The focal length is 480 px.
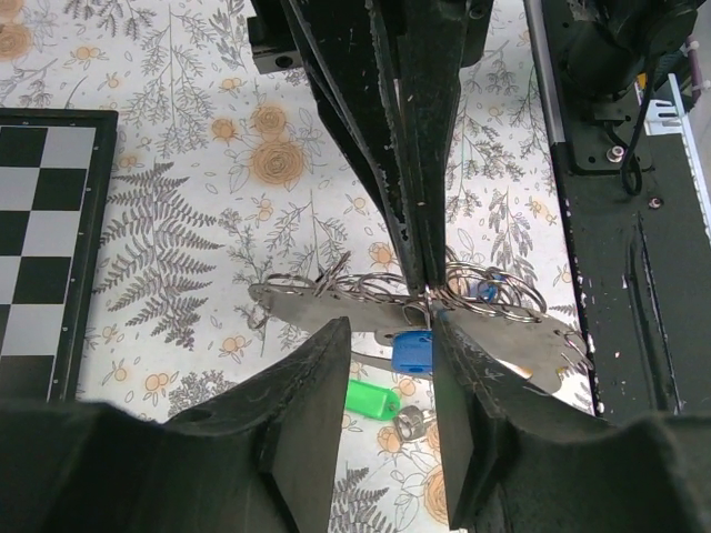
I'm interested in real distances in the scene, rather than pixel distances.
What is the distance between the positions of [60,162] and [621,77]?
1.492ft

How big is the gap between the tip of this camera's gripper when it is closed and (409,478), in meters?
0.227

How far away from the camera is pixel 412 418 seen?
344mm

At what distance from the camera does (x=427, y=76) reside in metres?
0.113

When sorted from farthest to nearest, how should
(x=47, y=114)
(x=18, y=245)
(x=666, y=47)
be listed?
(x=47, y=114), (x=18, y=245), (x=666, y=47)

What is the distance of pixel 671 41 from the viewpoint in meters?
0.324

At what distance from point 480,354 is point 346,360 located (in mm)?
56

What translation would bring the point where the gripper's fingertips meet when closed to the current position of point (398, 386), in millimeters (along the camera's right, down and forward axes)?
(22, 69, 203)

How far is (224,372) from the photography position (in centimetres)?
35.7

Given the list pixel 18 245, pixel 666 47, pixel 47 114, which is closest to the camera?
pixel 666 47

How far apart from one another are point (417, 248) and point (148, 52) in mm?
407

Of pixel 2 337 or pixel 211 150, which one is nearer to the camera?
pixel 2 337

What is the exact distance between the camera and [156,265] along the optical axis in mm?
381

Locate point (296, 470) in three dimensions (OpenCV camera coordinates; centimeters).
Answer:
(-1.0, 3.4, 8.0)

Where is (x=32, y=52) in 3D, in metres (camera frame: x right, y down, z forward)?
(-0.280, -0.186, 0.438)

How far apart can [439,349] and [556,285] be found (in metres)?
0.283

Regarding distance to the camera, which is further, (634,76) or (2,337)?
(634,76)

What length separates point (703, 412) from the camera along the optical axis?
337mm

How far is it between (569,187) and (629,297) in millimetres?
104

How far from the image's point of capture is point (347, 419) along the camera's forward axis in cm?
34.6

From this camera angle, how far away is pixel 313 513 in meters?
0.099

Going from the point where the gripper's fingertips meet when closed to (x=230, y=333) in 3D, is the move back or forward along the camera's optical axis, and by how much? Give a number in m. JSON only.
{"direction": "forward", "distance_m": 0.216}

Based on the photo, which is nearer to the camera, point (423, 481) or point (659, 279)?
point (423, 481)

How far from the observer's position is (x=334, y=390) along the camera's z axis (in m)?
0.126

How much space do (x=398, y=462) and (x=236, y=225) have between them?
0.219 m

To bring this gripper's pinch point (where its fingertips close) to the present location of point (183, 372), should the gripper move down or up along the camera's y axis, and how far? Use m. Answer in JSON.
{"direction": "down", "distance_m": 0.057}

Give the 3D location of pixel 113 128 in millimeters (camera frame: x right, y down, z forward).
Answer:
(-191, -110, 394)
